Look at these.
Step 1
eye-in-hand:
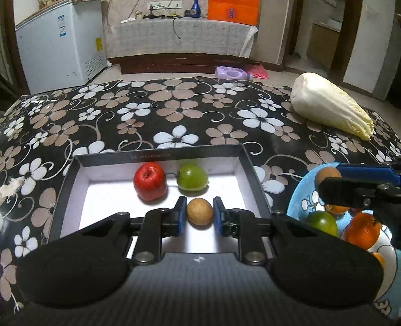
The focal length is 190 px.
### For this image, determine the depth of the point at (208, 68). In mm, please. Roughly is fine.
1536 mm.

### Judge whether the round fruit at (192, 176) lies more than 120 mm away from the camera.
Yes.

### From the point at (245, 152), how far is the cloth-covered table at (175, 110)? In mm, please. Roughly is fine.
166 mm.

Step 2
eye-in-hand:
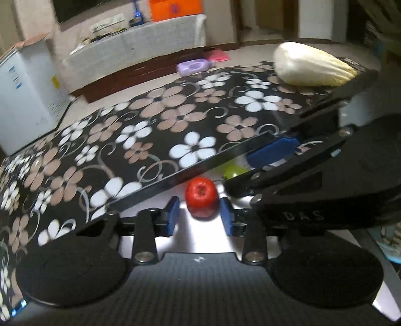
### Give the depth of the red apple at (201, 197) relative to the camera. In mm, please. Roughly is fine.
152 mm.

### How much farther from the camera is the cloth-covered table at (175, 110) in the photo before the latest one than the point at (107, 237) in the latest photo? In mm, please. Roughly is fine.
232 mm.

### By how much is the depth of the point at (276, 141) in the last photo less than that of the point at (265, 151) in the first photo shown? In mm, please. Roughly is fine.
94 mm.

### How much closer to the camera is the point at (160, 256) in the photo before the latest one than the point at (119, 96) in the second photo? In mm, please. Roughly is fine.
1380 mm.

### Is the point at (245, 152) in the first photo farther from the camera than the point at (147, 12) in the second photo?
No.

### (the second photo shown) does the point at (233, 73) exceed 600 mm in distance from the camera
No.

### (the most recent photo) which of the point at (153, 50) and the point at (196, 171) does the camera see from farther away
The point at (153, 50).

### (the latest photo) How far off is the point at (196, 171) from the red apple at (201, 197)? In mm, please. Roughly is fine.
27 mm.

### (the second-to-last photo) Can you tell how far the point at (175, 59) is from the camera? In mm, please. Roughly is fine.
1477 mm.

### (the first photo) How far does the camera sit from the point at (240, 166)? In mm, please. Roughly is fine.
188 mm.

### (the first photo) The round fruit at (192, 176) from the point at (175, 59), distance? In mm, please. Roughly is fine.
1584 mm.

